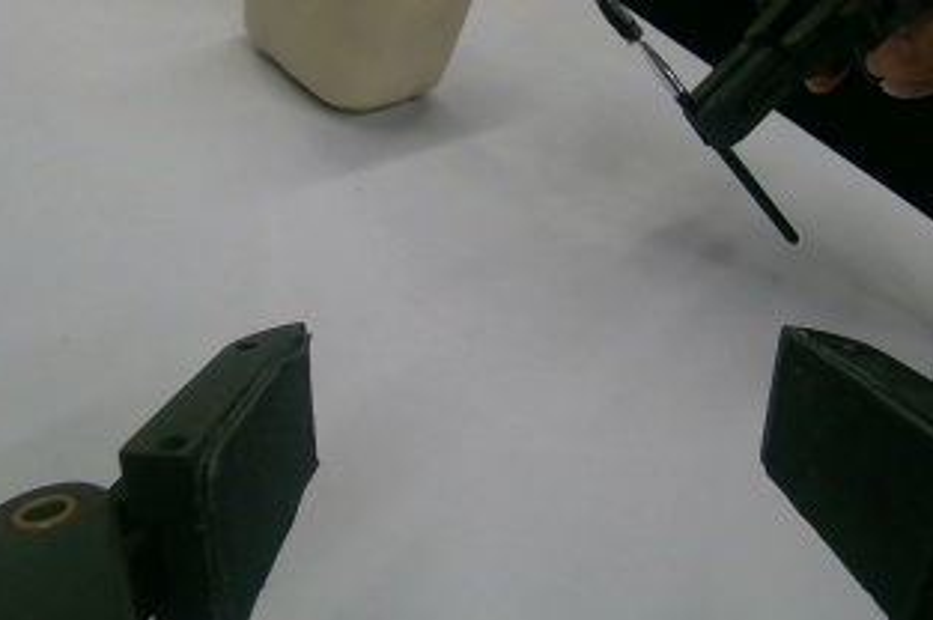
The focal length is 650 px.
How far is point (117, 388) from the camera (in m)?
0.18
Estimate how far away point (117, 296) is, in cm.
19.9
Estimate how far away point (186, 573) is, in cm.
7.1
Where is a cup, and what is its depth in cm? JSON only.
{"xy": [356, 46], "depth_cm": 27.6}
